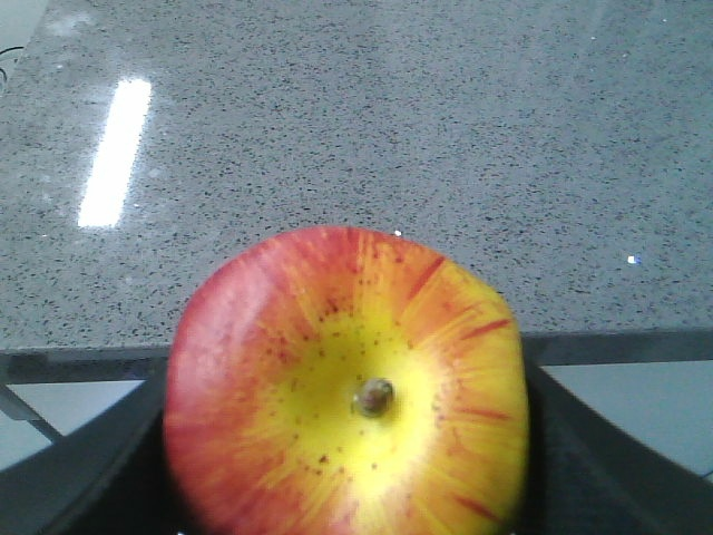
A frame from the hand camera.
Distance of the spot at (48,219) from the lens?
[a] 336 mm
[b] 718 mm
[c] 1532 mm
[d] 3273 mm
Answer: [a]
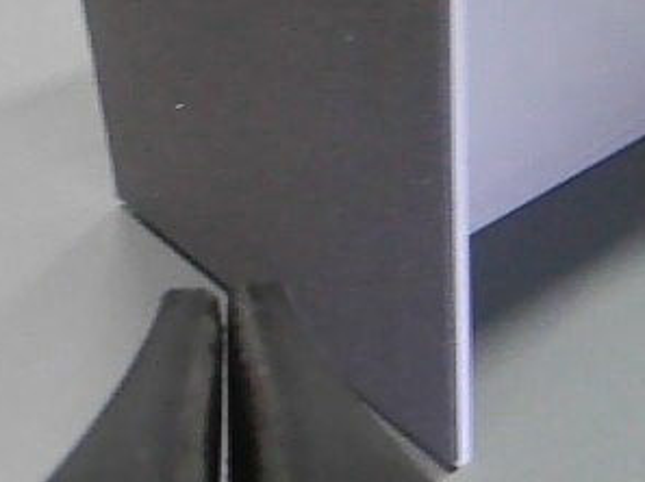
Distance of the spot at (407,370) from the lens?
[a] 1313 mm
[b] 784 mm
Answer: [a]
